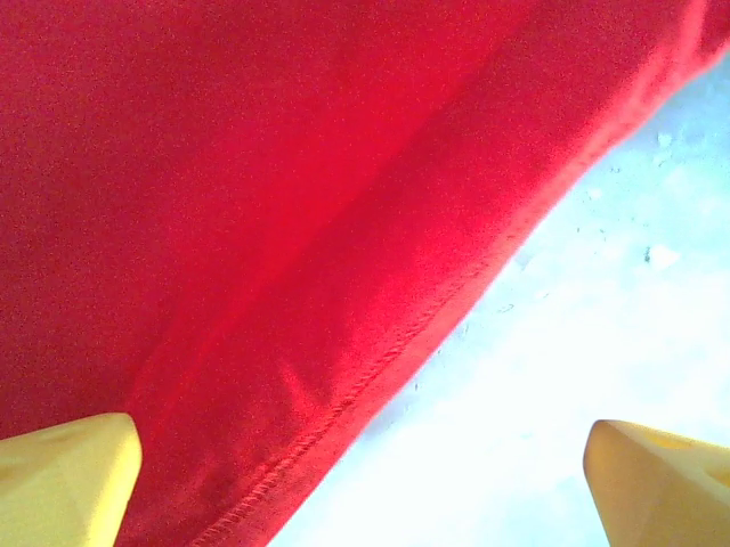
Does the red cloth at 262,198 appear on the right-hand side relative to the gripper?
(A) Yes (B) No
B

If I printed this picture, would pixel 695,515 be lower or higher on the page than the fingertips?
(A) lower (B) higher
A

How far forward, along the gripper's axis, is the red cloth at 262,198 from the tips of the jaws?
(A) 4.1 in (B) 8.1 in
A

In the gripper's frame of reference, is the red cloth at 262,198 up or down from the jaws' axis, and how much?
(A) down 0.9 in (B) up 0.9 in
B

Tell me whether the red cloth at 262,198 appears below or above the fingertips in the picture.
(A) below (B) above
B

